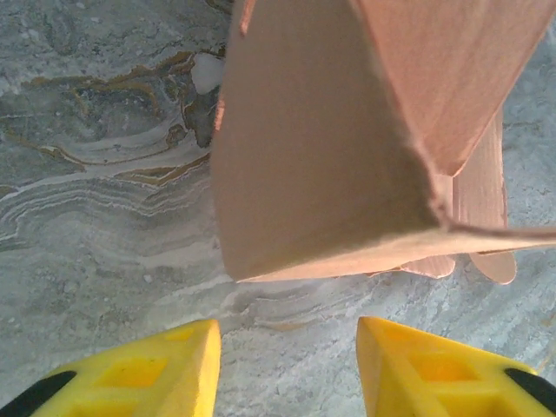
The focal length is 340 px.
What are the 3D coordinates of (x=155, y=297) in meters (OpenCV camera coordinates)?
(-0.046, 0.032, 0.123)

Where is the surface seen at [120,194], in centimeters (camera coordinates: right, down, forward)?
(-5.9, -0.5, 12.4)

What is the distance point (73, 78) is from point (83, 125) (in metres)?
0.018

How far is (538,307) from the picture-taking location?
0.703 ft

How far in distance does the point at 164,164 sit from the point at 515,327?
0.217m

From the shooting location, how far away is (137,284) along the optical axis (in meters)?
0.122

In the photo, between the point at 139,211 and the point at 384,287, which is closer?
the point at 139,211

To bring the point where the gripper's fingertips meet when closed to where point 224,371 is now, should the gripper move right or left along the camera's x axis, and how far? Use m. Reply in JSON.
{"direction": "left", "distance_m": 0.023}

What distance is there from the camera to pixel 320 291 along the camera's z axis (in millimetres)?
152

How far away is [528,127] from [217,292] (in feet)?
0.822

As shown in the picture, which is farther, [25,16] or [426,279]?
[426,279]

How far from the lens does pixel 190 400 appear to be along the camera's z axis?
6.8 centimetres

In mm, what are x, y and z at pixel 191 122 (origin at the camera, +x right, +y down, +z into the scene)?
(-37, -35, 140)

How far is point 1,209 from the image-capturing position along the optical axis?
0.357 feet

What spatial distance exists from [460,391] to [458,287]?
0.486 feet

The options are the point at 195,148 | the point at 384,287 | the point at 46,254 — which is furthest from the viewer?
the point at 384,287

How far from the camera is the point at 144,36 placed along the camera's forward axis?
0.138 metres

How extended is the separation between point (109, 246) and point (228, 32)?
4.20 inches

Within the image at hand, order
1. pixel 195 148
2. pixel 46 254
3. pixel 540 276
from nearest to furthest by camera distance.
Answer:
1. pixel 46 254
2. pixel 195 148
3. pixel 540 276

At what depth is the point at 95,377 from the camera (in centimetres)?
6.2

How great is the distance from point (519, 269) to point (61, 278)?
0.806ft

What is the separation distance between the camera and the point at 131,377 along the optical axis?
72 millimetres

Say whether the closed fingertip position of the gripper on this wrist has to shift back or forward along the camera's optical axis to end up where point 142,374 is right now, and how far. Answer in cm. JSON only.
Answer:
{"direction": "back", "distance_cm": 2.1}

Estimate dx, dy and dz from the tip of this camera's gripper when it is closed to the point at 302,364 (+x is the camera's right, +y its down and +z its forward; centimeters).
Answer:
(0.7, 3.0, 4.9)

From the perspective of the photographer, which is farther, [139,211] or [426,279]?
[426,279]

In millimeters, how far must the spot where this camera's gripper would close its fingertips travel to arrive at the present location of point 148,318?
57

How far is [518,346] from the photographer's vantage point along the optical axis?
20.0 centimetres
